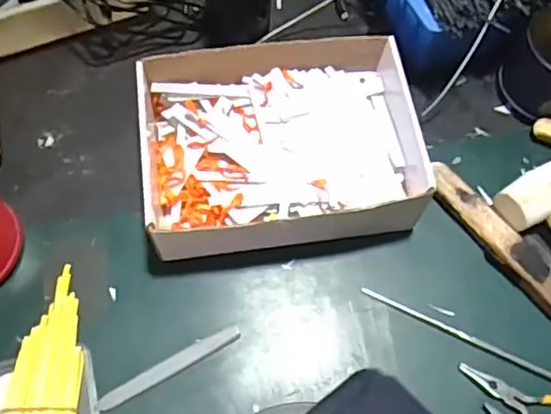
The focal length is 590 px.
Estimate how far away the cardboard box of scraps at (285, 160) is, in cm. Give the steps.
Endpoints: (141, 162), (421, 127)
True size ≈ 26.4 cm
Apparent size = √((421 - 141)² + (162 - 127)²) = 282 px
Depth = focal length × true size / apparent size = 590 × 26.4 / 282 = 55.2 cm
